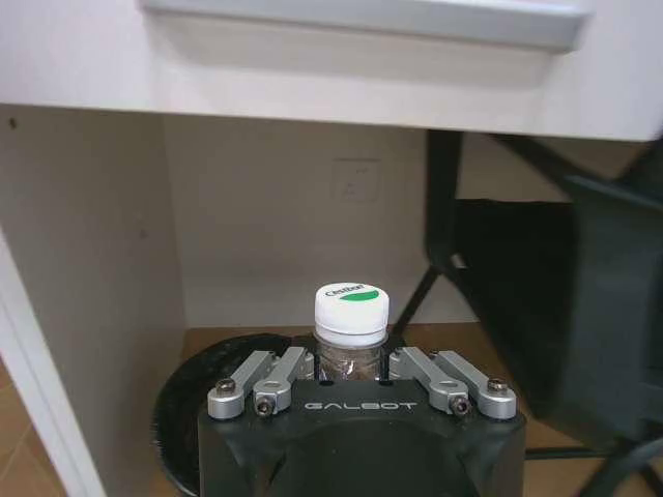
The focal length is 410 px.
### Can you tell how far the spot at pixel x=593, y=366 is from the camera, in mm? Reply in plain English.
The distance from the camera to the spot at pixel x=593, y=366 comes out to 328 mm.

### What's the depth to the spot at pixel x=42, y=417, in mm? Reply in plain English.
The spot at pixel x=42, y=417 is at a depth of 382 mm.

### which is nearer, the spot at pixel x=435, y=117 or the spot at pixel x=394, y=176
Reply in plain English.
Of the spot at pixel x=435, y=117 and the spot at pixel x=394, y=176, the lower depth value goes to the spot at pixel x=435, y=117.

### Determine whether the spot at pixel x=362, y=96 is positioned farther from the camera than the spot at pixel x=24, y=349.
no

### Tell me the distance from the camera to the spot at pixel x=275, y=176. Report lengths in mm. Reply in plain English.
Along the camera's viewing axis, the spot at pixel x=275, y=176 is 757 mm out.

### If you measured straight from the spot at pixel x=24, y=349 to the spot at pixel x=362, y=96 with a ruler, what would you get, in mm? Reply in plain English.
Going straight from the spot at pixel x=24, y=349 to the spot at pixel x=362, y=96 covers 338 mm.

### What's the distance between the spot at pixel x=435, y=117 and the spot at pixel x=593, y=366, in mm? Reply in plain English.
A string stretched from the spot at pixel x=435, y=117 to the spot at pixel x=593, y=366 would measure 245 mm.

